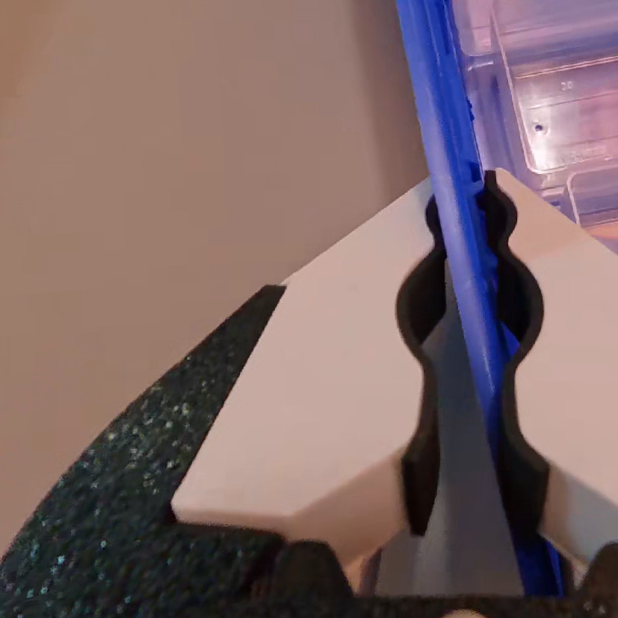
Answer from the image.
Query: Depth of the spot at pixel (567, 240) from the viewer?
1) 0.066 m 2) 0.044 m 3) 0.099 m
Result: 3
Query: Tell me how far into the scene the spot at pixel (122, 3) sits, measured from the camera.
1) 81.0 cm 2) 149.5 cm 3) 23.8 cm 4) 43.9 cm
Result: 3
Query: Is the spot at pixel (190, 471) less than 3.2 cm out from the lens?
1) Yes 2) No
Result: 2
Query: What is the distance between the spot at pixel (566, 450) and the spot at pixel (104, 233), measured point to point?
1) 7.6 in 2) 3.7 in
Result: 1
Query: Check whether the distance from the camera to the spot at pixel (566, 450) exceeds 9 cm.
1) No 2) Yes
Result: 1
